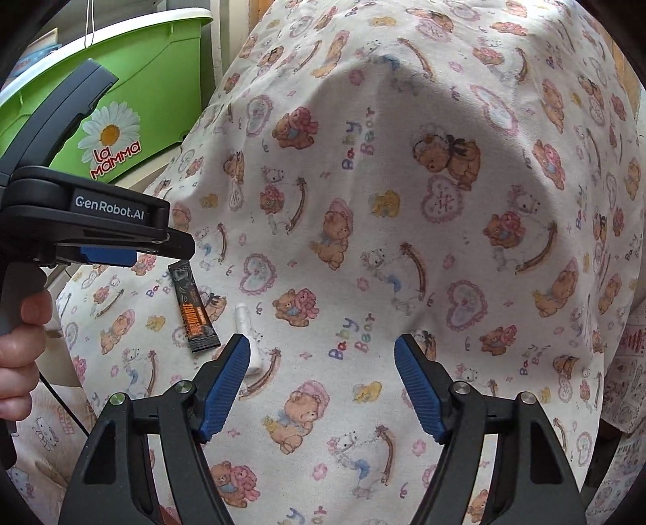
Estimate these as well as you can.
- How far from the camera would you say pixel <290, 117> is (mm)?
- The depth is 140mm.
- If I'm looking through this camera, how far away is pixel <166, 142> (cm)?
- 34.1cm.
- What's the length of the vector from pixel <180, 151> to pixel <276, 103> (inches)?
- Around 8.7in.
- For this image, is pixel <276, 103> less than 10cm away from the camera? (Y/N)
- N.
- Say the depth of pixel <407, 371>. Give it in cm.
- The depth is 9.5cm.
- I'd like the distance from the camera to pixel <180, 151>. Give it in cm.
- I'd say 28.0cm.
